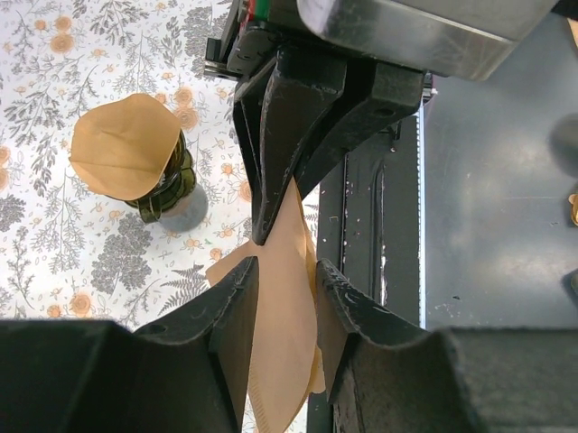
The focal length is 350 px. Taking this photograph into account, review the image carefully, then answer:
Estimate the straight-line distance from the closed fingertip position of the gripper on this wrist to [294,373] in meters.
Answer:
0.049

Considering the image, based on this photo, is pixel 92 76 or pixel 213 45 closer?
pixel 213 45

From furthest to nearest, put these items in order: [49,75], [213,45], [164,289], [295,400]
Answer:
[49,75] → [164,289] → [213,45] → [295,400]

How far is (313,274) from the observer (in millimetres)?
150

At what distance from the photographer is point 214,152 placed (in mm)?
582

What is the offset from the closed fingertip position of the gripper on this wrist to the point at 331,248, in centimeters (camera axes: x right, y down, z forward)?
(6.8, 2.6, 40.9)

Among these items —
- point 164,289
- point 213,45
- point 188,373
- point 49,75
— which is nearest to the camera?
point 188,373

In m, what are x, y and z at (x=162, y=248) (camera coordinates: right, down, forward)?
(-0.199, 0.045, 0.545)

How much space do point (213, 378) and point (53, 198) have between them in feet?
2.012

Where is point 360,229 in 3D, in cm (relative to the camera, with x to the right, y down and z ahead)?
(11.2, 1.6, 56.1)

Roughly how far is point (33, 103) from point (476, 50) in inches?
28.43

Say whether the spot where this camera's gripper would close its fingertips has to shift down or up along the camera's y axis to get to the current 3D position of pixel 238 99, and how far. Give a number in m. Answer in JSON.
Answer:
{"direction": "up", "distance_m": 0.079}

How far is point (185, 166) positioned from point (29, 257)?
331 millimetres

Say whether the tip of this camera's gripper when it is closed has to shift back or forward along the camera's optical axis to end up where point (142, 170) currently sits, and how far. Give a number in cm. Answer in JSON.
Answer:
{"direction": "forward", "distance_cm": 25.6}

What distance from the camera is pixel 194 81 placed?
1.996ft

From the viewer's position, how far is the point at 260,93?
0.498ft

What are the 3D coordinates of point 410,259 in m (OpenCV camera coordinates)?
(0.189, 0.062, 0.552)

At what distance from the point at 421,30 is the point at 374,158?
543 mm

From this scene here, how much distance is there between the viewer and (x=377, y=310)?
0.088 metres

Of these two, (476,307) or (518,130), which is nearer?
(476,307)

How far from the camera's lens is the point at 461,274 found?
1.806ft

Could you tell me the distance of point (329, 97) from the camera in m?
0.111

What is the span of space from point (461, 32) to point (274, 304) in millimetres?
143

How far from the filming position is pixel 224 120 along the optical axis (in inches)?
23.42

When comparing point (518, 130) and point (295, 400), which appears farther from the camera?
point (518, 130)

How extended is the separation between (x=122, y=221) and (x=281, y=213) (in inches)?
18.04

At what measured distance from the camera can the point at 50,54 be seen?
2.000ft
